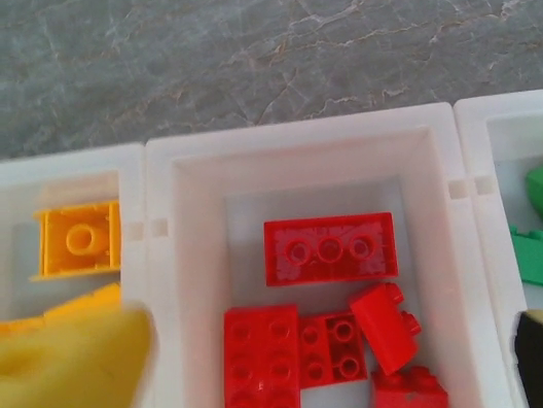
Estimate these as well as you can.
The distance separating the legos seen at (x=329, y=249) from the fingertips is 105 millimetres.
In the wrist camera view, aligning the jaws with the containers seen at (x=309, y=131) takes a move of 8 millimetres left and 22 millimetres up.
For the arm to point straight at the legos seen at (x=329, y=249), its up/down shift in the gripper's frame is 43 millimetres down.
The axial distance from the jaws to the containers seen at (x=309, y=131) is 80 millimetres.
